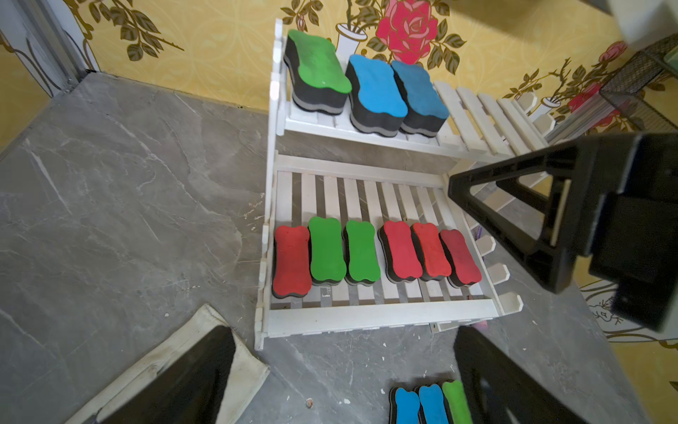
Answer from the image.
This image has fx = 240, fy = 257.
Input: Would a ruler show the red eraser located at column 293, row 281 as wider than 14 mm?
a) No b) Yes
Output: b)
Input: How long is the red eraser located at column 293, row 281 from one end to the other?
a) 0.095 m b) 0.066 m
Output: b)
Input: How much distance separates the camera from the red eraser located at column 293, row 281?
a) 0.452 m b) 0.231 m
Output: b)
